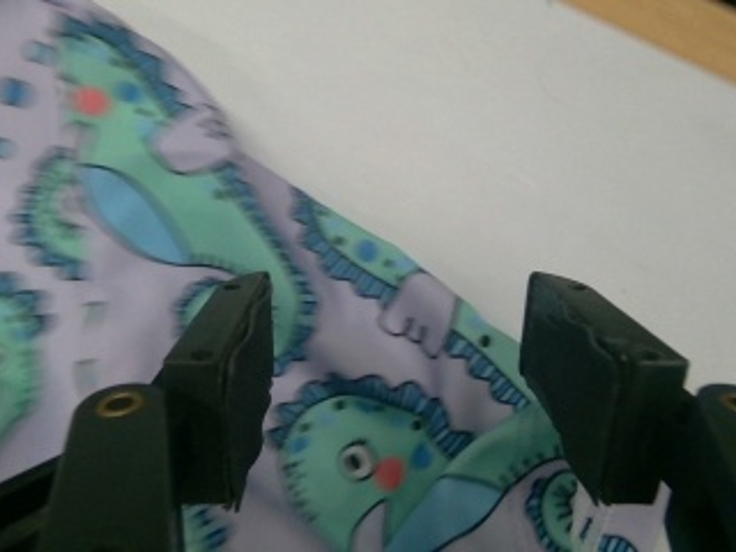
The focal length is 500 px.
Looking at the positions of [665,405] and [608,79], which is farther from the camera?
[608,79]

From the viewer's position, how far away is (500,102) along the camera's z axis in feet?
0.667

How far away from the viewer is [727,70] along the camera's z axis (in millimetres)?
264

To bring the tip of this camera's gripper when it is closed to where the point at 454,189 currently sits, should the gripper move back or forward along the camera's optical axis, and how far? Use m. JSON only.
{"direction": "forward", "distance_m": 0.067}

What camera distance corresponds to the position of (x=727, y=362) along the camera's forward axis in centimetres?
16.0

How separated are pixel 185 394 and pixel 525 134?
17.1 centimetres

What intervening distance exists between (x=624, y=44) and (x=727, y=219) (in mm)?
97

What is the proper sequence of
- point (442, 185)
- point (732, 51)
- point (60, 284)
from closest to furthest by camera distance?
point (60, 284), point (442, 185), point (732, 51)

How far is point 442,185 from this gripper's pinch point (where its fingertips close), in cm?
8.0

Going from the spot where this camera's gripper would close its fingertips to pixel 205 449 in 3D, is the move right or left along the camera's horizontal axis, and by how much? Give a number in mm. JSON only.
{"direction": "left", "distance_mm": 28}

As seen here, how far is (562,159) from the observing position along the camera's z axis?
193mm

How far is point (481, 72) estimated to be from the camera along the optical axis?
21.1 centimetres

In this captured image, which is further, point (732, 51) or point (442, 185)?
point (732, 51)

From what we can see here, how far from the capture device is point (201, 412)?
0.221ft

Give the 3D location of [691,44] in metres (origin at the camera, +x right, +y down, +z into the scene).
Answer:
(0.174, -0.124, 0.271)

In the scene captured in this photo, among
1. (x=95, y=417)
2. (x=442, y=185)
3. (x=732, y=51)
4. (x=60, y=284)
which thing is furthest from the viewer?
(x=732, y=51)

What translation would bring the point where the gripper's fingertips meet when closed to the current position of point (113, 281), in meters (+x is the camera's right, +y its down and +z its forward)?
(-0.072, -0.005, 0.016)

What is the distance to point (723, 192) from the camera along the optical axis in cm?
19.5

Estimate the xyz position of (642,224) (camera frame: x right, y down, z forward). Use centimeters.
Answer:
(9.9, -1.9, 18.2)

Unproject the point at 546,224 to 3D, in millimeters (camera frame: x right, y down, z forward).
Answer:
(62, -18, 177)

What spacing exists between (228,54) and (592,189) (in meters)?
0.151

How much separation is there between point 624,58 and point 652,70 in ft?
0.043

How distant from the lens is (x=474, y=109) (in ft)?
0.656

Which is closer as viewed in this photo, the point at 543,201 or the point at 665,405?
the point at 665,405

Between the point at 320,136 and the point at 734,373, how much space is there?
0.515ft

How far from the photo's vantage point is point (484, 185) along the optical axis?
0.182 meters

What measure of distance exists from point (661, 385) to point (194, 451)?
0.210 ft
